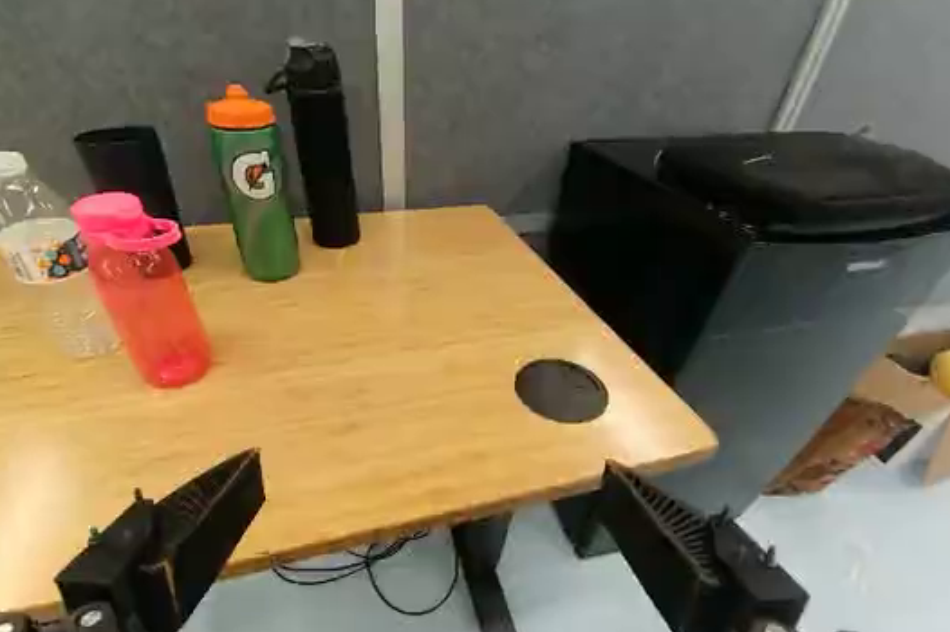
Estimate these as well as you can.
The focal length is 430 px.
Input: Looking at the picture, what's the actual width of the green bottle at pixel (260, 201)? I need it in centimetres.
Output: It measures about 6.5 cm.
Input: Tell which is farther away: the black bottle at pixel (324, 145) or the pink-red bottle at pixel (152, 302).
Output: The black bottle is more distant.
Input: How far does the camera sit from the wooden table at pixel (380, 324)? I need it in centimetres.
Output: Somewhere near 51.9 cm.
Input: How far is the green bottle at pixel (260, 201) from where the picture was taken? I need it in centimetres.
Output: Around 51.5 cm.
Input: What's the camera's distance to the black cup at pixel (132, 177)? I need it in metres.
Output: The camera is 0.504 m from the black cup at pixel (132, 177).
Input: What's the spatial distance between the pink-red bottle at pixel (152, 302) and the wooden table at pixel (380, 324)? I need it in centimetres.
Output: Roughly 23.4 cm in a straight line.
